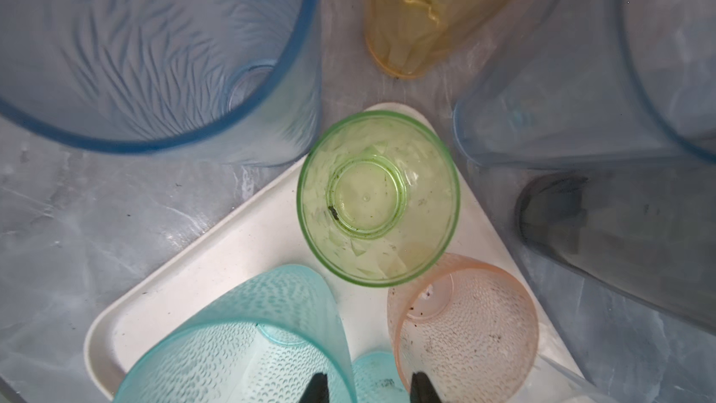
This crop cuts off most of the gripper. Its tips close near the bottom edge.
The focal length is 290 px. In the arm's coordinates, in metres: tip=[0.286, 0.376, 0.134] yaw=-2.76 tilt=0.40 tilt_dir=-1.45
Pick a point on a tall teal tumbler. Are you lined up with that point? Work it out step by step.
Tall teal tumbler: pixel (280, 318)
Spot straight below the gripper: (353, 282)
Error right in the picture ≈ -0.030 m
Error up in the picture ≈ 0.020 m, ignoring height (the point only appears below the landing spot because of the viewpoint)
Picture right, in the arm's axes = (cos(yaw), sin(yaw)) = (cos(-2.76), sin(-2.76)) = (-0.928, -0.372)
Picture up, in the arm's axes = (-sin(yaw), cos(yaw)) = (0.372, -0.928)
Move = error right × picture right + error up × picture up = -0.030 × (-0.928, -0.372) + 0.020 × (0.372, -0.928) = (0.035, -0.007) m
Goal = tip + move = (0.286, 0.376) + (0.035, -0.007) = (0.321, 0.369) m
Length of the move = √(0.035² + (-0.007)²) = 0.036 m
Lined up (within 0.02 m)? 0.036 ≥ 0.02, so no
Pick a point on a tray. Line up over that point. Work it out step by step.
Tray: pixel (254, 241)
Spot straight below the gripper: (353, 282)
Error right in the picture ≈ -0.068 m
Error up in the picture ≈ 0.029 m
Picture right, in the arm's axes = (cos(yaw), sin(yaw)) = (cos(-2.76), sin(-2.76)) = (-0.928, -0.372)
Picture up, in the arm's axes = (-sin(yaw), cos(yaw)) = (0.372, -0.928)
Move = error right × picture right + error up × picture up = -0.068 × (-0.928, -0.372) + 0.029 × (0.372, -0.928) = (0.074, -0.002) m
Goal = tip + move = (0.286, 0.376) + (0.074, -0.002) = (0.360, 0.374) m
Length of the move = √(0.074² + (-0.002)²) = 0.074 m
Already lined up (within 0.02 m)? 0.074 ≥ 0.02, so no
